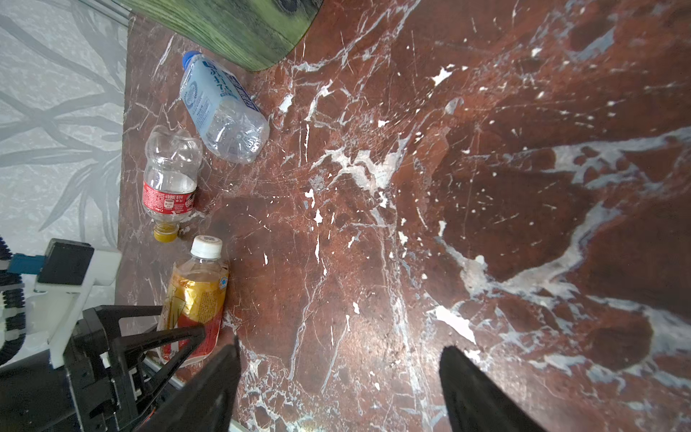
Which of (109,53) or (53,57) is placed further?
(109,53)

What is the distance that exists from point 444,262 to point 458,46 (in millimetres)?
138

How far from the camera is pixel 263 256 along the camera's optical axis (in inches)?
10.59

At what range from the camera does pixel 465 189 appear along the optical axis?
0.524ft

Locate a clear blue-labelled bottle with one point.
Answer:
[220, 108]

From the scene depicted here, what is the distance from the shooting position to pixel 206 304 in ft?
0.890

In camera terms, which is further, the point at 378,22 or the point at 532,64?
the point at 378,22

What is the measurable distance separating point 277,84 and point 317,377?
0.282 metres

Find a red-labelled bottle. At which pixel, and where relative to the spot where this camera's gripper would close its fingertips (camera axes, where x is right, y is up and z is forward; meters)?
(170, 179), offset (-0.213, 0.097, 0.219)

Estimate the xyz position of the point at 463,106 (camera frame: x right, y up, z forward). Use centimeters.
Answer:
(8.5, 7.0, 16.3)

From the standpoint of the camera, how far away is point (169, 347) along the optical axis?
0.255 metres

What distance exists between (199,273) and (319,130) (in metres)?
0.196

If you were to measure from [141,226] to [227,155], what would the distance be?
0.359 m

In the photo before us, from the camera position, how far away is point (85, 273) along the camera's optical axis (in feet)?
0.669

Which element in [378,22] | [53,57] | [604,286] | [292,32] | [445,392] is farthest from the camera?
[53,57]

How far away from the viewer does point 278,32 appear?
0.236 meters

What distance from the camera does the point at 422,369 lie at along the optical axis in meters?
0.169

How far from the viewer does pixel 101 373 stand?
20.2cm

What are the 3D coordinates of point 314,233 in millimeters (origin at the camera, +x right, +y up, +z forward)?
(-21, -14, 230)
